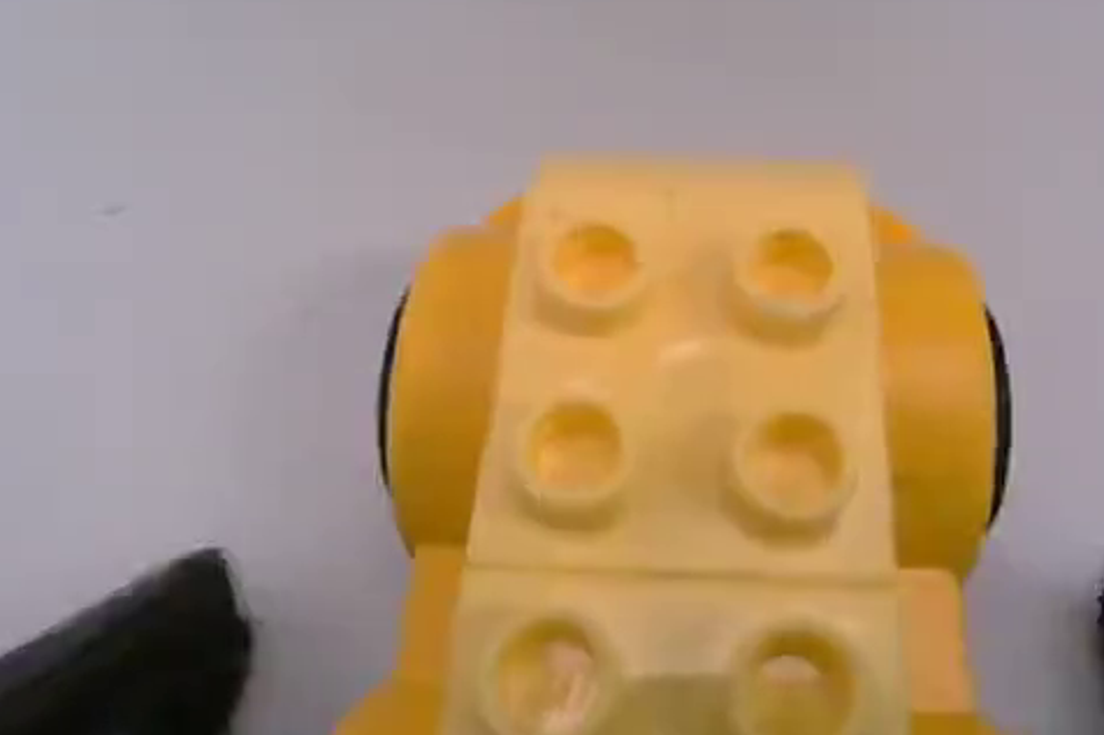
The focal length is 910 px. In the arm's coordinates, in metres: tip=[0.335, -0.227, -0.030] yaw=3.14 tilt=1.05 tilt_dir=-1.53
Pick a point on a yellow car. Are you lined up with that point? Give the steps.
Yellow car: at (690, 471)
Where the gripper would land if it went straight down: (676, 599)
Error right in the image ≈ 0.003 m
Error up in the image ≈ 0.002 m
Image right, in the arm's axes = (cos(yaw), sin(yaw)) = (cos(3.14), sin(3.14)) = (-1.000, 0.002)
Image up, in the arm's axes = (-sin(yaw), cos(yaw)) = (-0.002, -1.000)
Move = error right * image right + error up * image up = 0.003 * (-1.000, 0.002) + 0.002 * (-0.002, -1.000) = (-0.003, -0.002) m
New position = tip + move = (0.335, -0.227) + (-0.003, -0.002) = (0.332, -0.229) m
Length of the move = sqrt((-0.003)^2 + (-0.002)^2) = 0.004 m
Lined up (within 0.02 m)? 0.004 < 0.02, so yes
